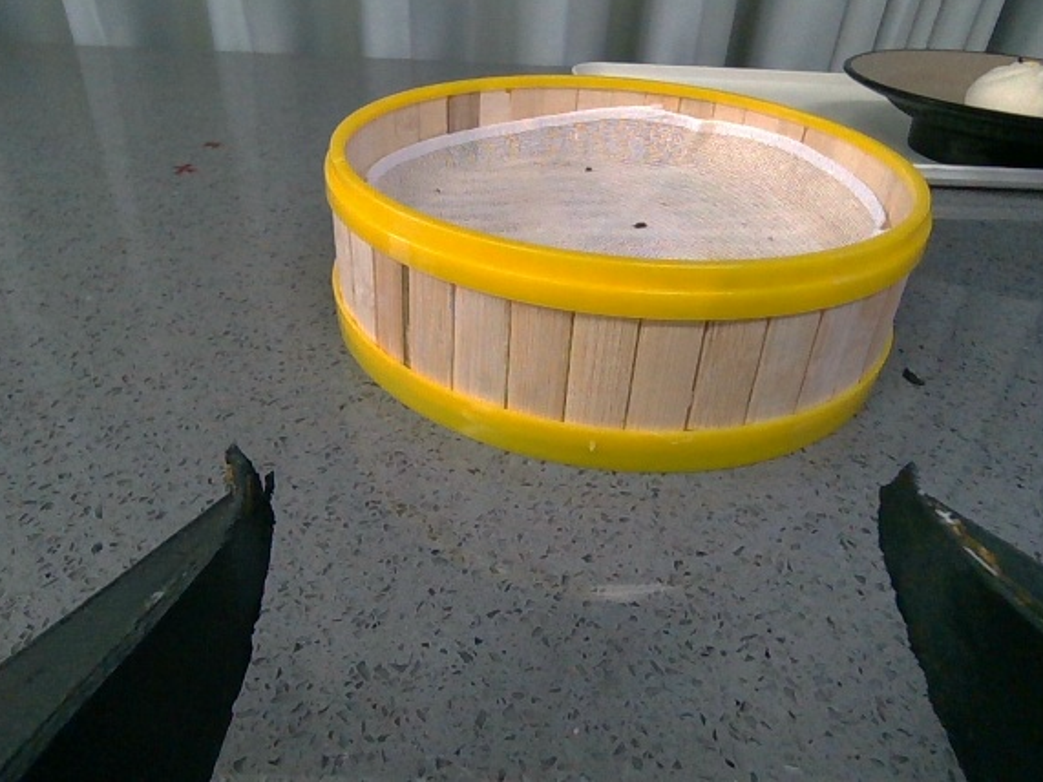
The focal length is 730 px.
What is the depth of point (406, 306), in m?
0.218
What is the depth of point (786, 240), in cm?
30.2
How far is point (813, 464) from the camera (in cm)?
22.5
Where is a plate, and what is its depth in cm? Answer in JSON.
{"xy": [936, 123], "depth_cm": 45.1}
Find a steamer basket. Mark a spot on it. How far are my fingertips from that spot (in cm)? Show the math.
Where the fingertips would meet: pixel (567, 507), depth ≈ 10.2 cm
Steamer basket: pixel (570, 353), depth ≈ 19.9 cm
Forward = object depth - fingertip depth = 19.9 - 10.2 = 9.7 cm
Right of the fingertips ≈ 1.0 cm
Down from the fingertips ≈ -2.2 cm
Total distance = √(forward² + right² + down²) = √(9.7² + 1.0² + (-2.2)²) = 10.0 cm
